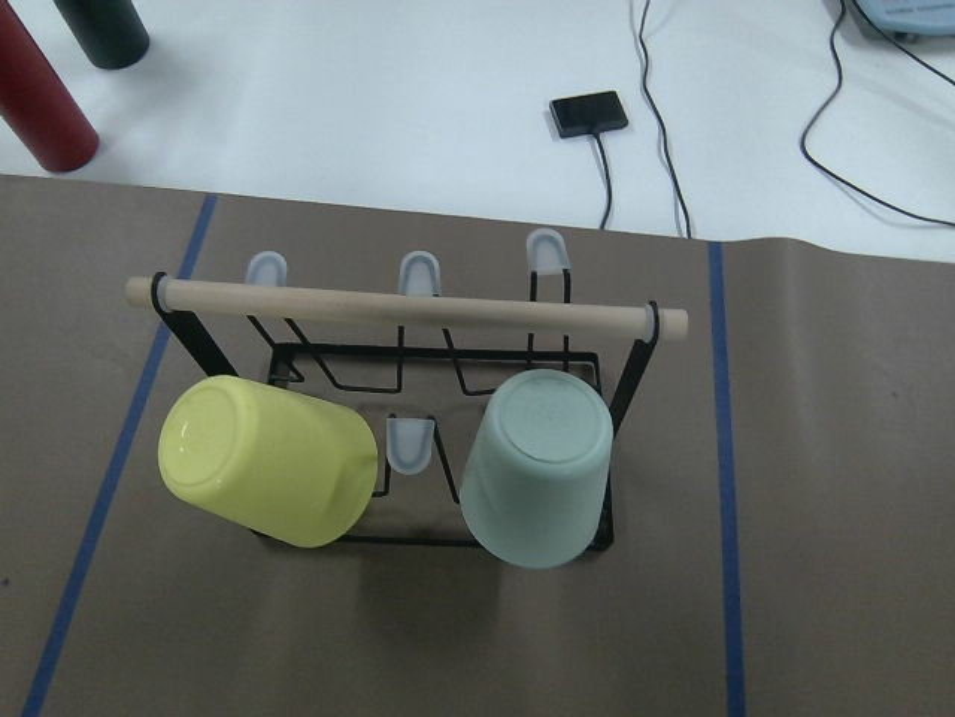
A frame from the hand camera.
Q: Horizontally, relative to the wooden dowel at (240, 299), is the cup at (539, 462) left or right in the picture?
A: right
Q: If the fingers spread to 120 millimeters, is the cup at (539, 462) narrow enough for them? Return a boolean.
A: True
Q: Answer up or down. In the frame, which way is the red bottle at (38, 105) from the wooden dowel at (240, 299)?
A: up
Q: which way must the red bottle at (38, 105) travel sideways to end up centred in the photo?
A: right
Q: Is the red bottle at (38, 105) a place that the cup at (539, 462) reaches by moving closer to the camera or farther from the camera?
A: farther
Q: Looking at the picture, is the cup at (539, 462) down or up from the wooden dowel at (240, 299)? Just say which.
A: down
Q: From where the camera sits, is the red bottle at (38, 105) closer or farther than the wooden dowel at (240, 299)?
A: farther
